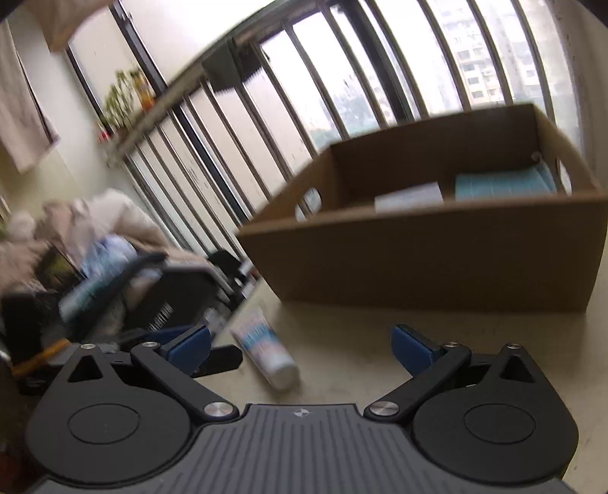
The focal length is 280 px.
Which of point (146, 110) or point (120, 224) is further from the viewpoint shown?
point (146, 110)

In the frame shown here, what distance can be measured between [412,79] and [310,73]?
0.904 feet

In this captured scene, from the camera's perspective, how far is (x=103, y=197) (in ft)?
1.823

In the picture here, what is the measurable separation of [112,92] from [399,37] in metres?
1.296

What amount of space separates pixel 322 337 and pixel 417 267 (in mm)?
134

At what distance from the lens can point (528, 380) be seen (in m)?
0.059

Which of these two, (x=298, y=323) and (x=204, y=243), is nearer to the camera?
(x=298, y=323)

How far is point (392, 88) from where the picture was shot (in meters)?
0.627

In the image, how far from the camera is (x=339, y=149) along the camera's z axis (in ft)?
1.556

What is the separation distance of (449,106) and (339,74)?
0.993 ft

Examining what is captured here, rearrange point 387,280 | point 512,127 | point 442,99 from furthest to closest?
point 442,99 > point 512,127 > point 387,280

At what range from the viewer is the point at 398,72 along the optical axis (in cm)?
58.5

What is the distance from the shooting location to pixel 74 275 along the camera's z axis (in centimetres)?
41.3

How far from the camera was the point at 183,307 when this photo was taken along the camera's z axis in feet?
1.808

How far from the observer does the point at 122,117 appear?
3.450 feet

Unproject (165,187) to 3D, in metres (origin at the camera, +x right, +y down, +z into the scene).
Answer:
(-0.676, -0.364, 1.274)

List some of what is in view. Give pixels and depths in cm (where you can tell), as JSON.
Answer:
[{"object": "folded blue cloth", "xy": [502, 184], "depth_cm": 31.0}, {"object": "white carton", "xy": [409, 197]}]

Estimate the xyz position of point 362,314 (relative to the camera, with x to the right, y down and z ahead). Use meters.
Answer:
(0.066, 0.058, 0.295)
